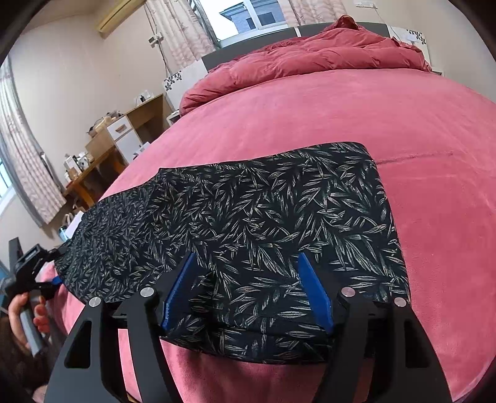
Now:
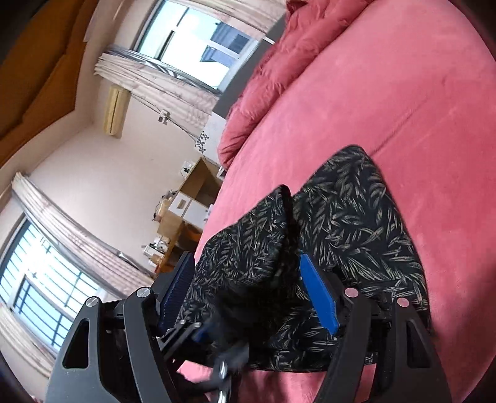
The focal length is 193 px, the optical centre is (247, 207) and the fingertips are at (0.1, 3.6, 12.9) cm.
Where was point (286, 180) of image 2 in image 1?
[261, 145]
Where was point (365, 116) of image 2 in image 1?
[369, 134]
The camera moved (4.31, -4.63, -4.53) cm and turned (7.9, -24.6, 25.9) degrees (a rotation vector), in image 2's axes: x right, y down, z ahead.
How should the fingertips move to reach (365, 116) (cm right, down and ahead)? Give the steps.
In image 1: (369, 134)
Lens distortion: noticeable, but triangulation still works here
Corrected for the turn = (369, 134) rotated by (-7.9, 24.6, -25.9) degrees = (451, 56)
Disparity in x = 451 - 365 = 86 px
Pixels from centre = 451 - 247 = 204 px
Depth = (focal length × move right - pixels from centre × move ahead) / disparity = (193 × 4.31 - 204 × (-4.53)) / 86 = (831.83 - (-924.12)) / 86 = 1755.95 / 86 = 20.4 cm
Right of the camera ≈ 15.9 cm
Down from the camera ≈ -12.3 cm
Offset = (right, down, depth) - fingertips = (15.9, -12.3, 20.4) - (0.1, 3.6, 12.9) = (15.8, -15.9, 7.5) cm
Would the fingertips close on that exact spot? no
